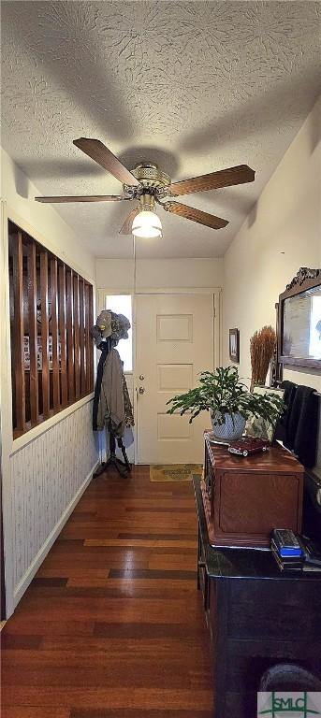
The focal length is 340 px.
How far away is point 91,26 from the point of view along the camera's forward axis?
40.3 inches

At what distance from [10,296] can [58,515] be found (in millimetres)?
1566

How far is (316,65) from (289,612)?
70.5 inches

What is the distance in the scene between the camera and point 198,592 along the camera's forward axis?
186 cm

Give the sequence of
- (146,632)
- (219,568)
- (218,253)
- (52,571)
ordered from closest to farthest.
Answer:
(219,568) → (146,632) → (52,571) → (218,253)

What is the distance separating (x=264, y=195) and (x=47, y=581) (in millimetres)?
2594

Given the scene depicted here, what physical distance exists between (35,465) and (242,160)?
204 cm

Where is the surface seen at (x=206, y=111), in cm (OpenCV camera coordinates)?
(19, -102, 140)

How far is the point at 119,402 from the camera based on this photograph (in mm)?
3369

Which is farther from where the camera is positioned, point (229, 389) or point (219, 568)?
point (229, 389)

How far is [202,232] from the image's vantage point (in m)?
2.84

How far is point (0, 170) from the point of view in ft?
5.29

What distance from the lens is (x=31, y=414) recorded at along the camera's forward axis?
207 centimetres

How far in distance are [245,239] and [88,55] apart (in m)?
1.70

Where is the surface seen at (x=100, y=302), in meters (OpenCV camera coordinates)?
(-0.66, -0.63, 3.77)

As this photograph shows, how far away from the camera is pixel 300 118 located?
1.41 meters

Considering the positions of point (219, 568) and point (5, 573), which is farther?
point (5, 573)

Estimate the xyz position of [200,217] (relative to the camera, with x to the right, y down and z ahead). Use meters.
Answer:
(0.22, -0.78, 1.88)

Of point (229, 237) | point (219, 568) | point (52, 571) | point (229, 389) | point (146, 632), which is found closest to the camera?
point (219, 568)

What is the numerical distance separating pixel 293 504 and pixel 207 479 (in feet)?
1.31

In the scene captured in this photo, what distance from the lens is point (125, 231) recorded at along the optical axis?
2090 mm

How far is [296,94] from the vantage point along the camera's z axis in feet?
4.21

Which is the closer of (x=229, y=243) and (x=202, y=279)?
(x=229, y=243)
